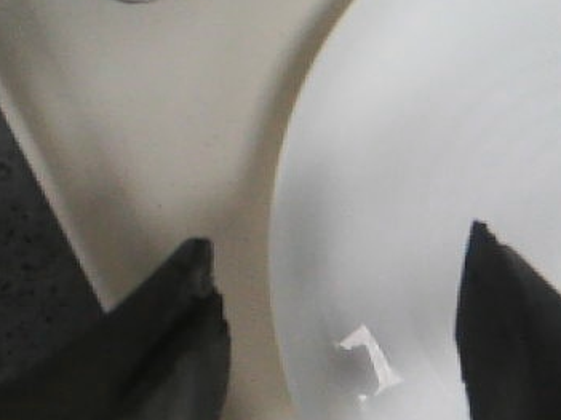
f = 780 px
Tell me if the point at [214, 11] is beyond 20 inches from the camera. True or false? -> False.
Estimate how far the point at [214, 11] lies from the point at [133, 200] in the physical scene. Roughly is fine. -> 2 inches.
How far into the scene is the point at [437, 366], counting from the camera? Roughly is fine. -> 8 inches.
